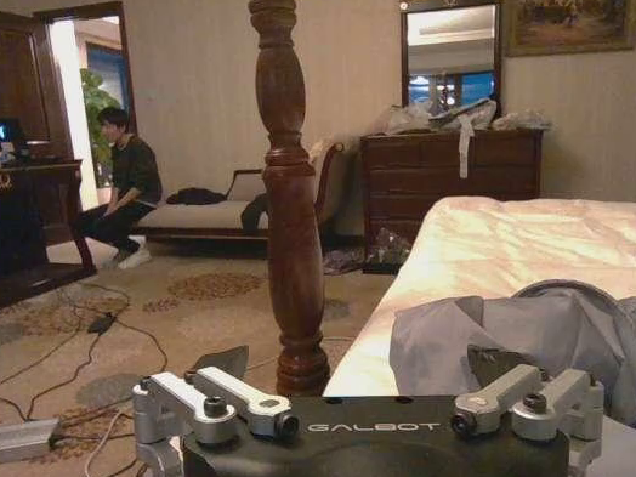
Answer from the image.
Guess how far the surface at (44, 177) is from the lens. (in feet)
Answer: Roughly 10.1 ft from the viewpoint.
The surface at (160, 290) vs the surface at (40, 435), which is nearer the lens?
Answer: The closer one is the surface at (40, 435).
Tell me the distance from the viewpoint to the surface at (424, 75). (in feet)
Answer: I'd estimate 11.6 ft.
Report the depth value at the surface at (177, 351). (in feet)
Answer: Depth: 7.0 ft.
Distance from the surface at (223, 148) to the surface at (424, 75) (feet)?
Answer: I'd say 5.9 ft.
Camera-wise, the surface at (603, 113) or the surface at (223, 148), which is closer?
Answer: The surface at (603, 113) is closer.
